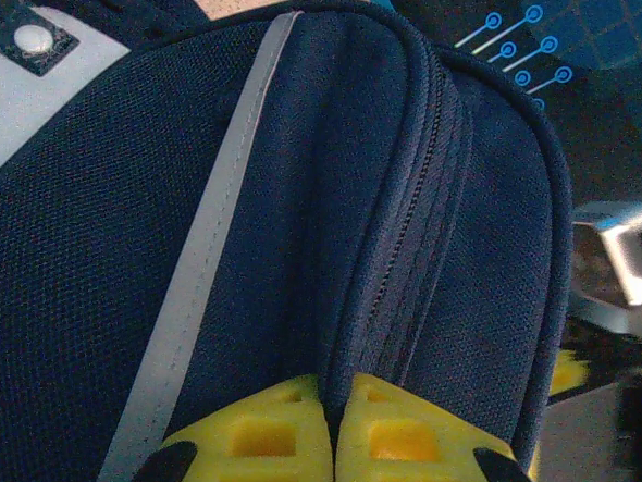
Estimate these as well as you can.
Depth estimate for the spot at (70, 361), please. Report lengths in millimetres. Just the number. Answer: 108
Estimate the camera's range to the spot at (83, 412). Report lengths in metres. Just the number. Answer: 0.11
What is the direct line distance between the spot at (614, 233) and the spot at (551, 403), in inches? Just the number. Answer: 3
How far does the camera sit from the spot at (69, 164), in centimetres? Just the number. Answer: 13
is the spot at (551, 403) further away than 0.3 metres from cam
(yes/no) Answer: no
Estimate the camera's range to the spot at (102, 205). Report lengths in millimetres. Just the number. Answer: 125
